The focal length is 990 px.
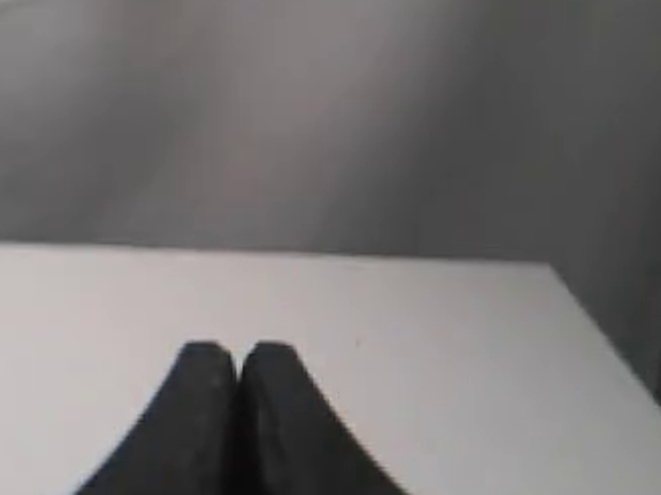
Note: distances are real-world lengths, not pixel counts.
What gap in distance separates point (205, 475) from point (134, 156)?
0.843 meters

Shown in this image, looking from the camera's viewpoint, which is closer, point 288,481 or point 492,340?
point 288,481

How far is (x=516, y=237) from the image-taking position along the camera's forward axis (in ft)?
3.240

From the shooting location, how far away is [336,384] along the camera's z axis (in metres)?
0.571

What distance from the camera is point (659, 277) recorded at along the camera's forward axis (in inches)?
40.30

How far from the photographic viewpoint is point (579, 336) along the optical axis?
0.663 m

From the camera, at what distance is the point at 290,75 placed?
2.923 ft

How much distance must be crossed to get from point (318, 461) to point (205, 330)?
1.737 feet

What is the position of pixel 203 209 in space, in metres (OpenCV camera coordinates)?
(-0.120, -0.036, 0.935)

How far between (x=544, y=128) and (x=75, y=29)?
438 mm

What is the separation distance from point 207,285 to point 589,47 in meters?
0.454

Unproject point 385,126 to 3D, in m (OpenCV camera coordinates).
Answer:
(0.050, -0.112, 0.924)

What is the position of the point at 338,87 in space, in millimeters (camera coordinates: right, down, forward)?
(8, -145, 902)

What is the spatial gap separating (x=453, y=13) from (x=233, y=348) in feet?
1.416

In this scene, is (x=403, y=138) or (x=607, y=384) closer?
(x=607, y=384)

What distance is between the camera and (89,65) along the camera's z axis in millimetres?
861

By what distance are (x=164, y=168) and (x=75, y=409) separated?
425 mm

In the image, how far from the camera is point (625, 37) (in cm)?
92.1

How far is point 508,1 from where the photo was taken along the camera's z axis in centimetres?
89.1

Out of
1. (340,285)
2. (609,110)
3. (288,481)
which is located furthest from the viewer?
(609,110)

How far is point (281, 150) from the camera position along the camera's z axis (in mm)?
920

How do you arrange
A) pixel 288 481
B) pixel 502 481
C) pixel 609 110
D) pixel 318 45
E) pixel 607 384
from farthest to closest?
1. pixel 609 110
2. pixel 318 45
3. pixel 607 384
4. pixel 502 481
5. pixel 288 481

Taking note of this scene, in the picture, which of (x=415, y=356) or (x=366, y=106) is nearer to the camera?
(x=415, y=356)
